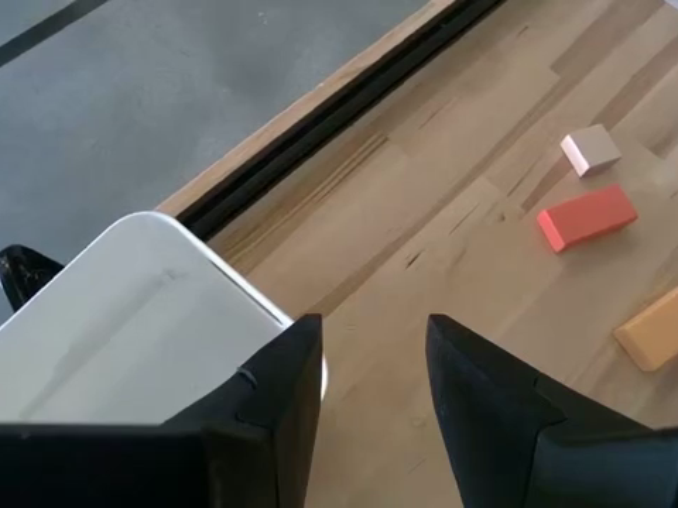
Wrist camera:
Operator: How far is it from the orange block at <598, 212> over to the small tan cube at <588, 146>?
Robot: approximately 54 millimeters
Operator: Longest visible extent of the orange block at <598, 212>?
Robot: approximately 64 millimeters
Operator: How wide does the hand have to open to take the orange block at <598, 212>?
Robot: approximately 29 millimeters
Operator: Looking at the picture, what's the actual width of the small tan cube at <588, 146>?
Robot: approximately 34 millimeters
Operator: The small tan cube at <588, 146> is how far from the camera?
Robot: approximately 335 millimeters
